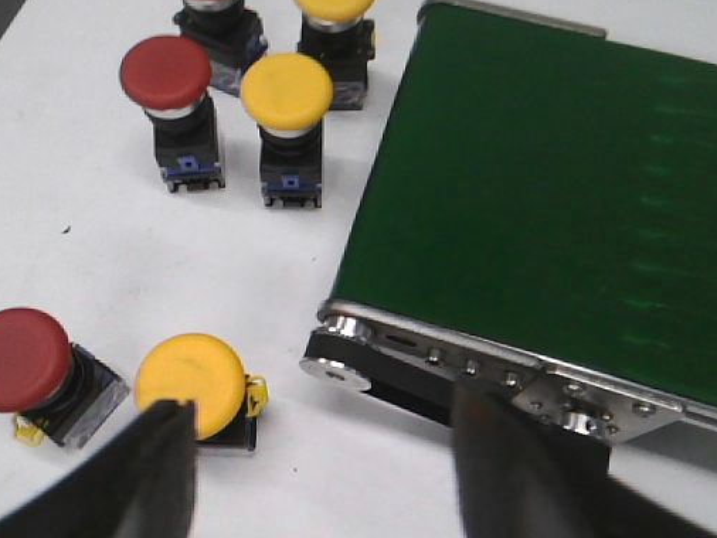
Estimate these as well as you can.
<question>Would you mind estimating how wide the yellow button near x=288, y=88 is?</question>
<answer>0.037 m</answer>
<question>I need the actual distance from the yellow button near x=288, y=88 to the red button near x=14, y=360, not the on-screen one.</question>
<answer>0.149 m</answer>
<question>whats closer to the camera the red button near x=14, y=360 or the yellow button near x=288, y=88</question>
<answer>The red button</answer>
